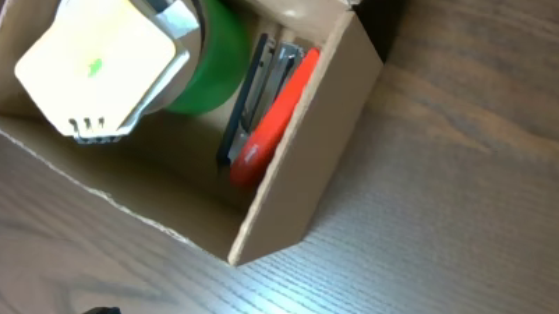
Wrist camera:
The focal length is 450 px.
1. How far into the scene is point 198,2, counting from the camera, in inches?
About 11.0 inches.
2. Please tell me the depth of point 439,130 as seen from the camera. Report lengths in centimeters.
About 28.0 centimeters.
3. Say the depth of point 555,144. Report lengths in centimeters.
About 25.4 centimeters.
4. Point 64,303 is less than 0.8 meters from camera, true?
Yes.
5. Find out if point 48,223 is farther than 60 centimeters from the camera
No.
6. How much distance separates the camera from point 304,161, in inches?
About 9.4 inches.
